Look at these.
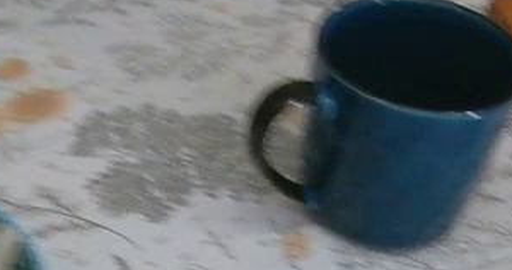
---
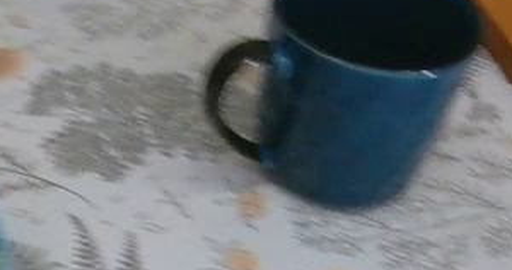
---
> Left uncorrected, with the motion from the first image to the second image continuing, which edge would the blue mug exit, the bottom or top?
top
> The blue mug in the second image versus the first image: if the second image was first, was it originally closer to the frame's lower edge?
no
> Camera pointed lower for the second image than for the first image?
yes
